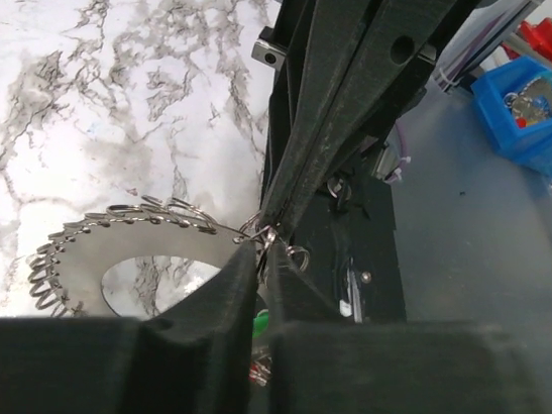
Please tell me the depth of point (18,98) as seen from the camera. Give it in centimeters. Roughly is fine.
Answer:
30 cm.
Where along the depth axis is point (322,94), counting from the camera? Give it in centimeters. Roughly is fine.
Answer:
14 cm.
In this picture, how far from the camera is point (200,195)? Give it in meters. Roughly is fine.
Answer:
0.34 m.
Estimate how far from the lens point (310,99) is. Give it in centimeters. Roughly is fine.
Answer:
14 cm.
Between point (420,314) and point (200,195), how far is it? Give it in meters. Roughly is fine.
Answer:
0.24 m.
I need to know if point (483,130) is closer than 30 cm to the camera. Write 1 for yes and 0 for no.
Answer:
0
